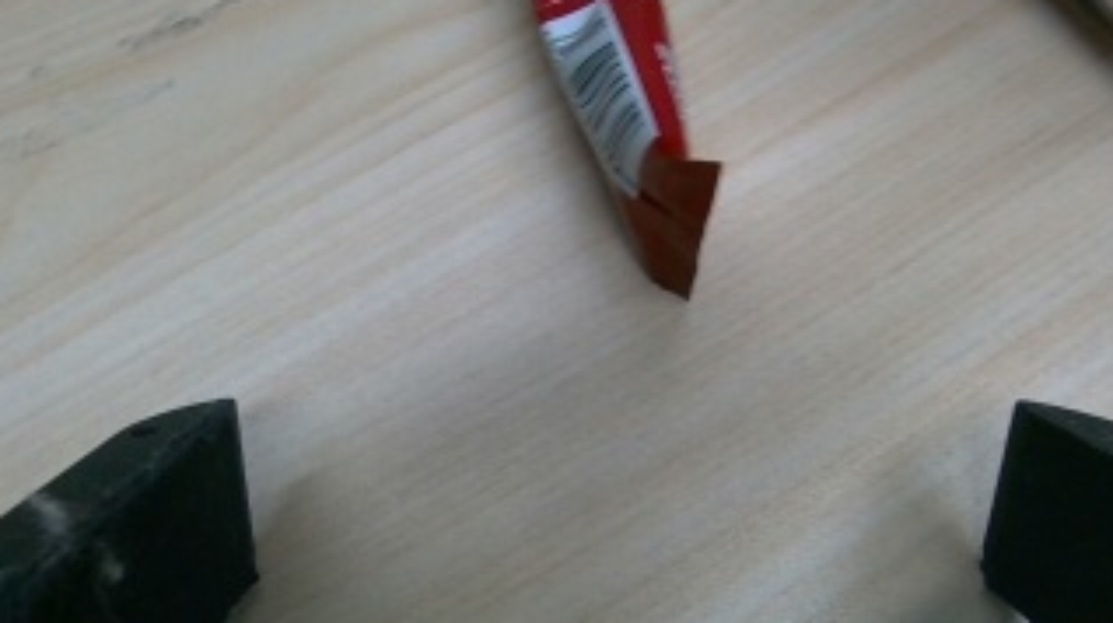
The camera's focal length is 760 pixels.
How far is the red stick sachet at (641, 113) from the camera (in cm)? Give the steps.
Actual size ≈ 1.4 cm
Edge pixels: (584, 134), (676, 101)
Apparent size = sqrt((676 - 584)^2 + (134 - 101)^2) = 98 px
Distance = focal length * actual size / apparent size = 760 * 1.4 / 98 = 10.9 cm
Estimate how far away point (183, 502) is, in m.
0.071
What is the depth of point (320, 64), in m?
0.126
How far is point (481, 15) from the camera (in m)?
0.130
